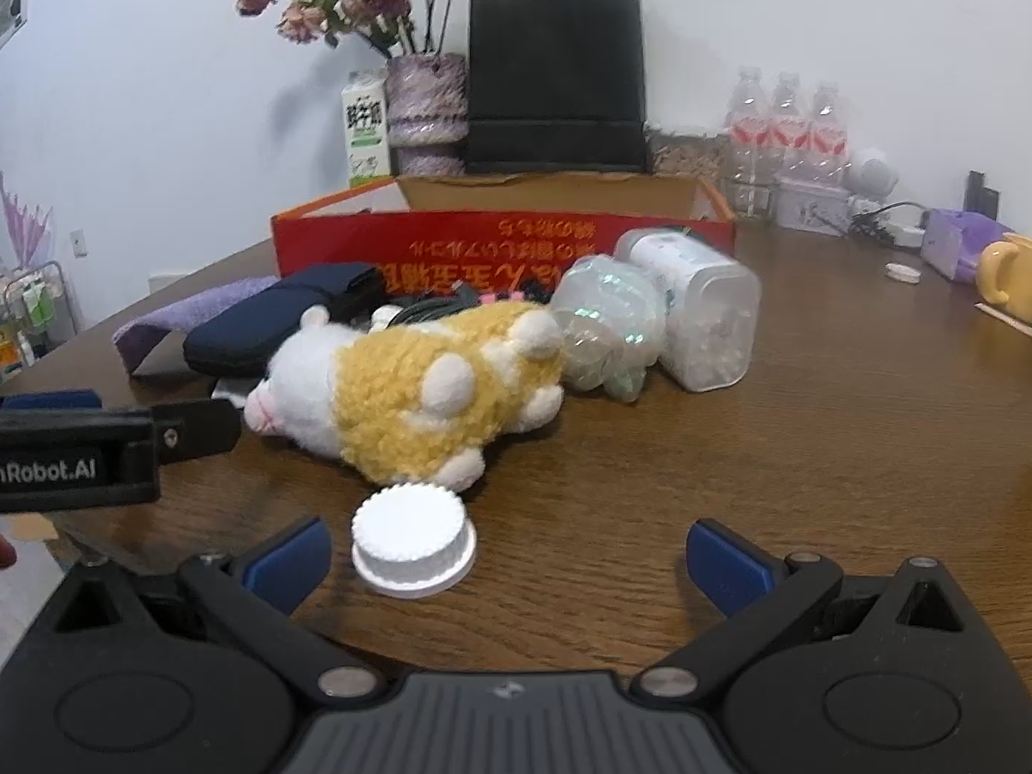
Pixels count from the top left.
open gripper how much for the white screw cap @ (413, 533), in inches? approximately 1.5 in
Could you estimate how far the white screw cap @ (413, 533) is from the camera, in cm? approximately 16.3 cm
